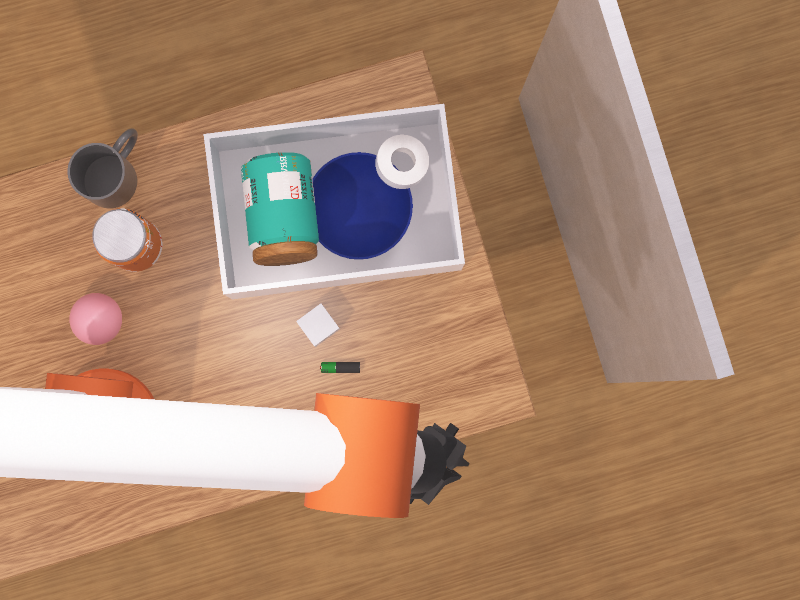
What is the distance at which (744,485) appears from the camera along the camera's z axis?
3006 millimetres

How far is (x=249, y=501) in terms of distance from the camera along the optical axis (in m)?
2.236

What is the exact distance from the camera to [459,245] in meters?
2.134

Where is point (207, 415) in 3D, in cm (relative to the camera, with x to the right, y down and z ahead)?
(-18.3, 11.0, 164.7)

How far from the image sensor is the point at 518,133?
3.038 meters

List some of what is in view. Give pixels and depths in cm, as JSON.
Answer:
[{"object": "jar", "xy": [280, 209], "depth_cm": 212.6}, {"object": "block", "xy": [318, 325], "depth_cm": 220.9}]

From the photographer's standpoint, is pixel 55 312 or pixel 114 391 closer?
pixel 114 391

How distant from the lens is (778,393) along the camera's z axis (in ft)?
9.890

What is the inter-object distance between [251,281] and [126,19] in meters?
0.971

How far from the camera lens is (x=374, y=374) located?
224.5 cm

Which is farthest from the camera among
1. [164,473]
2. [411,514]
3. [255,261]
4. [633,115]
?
[411,514]

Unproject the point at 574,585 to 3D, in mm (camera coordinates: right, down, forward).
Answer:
(302, 494, 2997)

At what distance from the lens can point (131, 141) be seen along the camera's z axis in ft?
7.292

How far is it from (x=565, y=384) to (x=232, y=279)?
960 mm

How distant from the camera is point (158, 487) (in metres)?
2.237

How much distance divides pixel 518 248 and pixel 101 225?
107.8 cm

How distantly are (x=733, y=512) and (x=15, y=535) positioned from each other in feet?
4.344

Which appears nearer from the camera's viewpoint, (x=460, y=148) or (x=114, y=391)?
(x=114, y=391)
